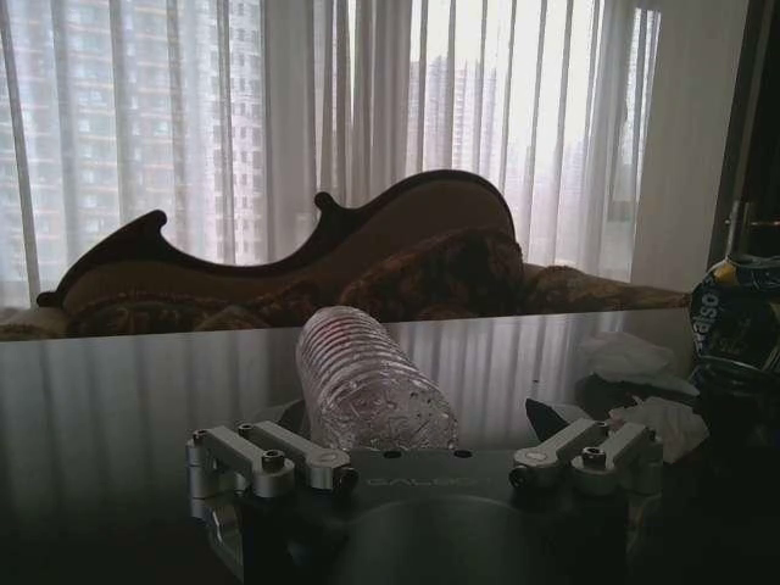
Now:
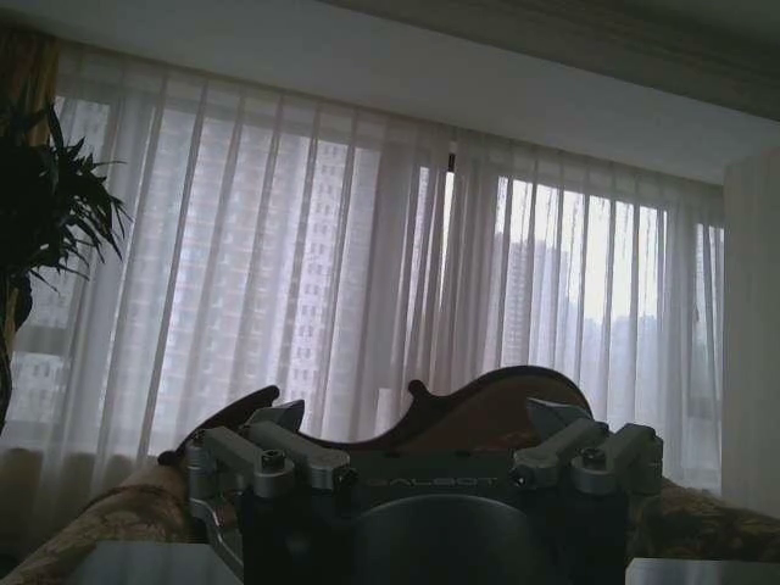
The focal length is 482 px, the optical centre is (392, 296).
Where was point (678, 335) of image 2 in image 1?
[604, 137]
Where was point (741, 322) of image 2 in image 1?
[666, 112]
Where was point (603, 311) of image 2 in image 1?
[530, 114]
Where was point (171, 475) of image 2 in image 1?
[51, 315]
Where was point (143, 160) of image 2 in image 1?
out of view
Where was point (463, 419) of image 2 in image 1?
[377, 231]
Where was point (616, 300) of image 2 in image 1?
[543, 100]
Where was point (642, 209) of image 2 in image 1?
out of view
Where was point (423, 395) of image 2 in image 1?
[332, 208]
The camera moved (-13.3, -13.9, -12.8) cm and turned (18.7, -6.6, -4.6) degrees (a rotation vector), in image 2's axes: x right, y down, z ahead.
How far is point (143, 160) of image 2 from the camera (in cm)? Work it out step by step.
Same point in image 1: out of view, so can't triangulate
Estimated depth ≈ 232.5 cm
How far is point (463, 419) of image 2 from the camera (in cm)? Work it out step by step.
Same point in image 1: (377, 231)
Lens distortion: small
Without the rotation = (377, 231) rotated by (-18.7, 6.6, 4.6) degrees = (432, 391)
Shift in x = 432 − 463 = -31 px
Pixels from centre = 432 − 392 = 40 px
Depth = (focal length × move right − pixels from centre × move ahead) ÷ shift = (482 × (-13.3) − 40 × (-12.8)) ÷ (-31) = (-6410.6 − (-512)) ÷ (-31) = -5898.6 ÷ (-31) = 190.3 cm
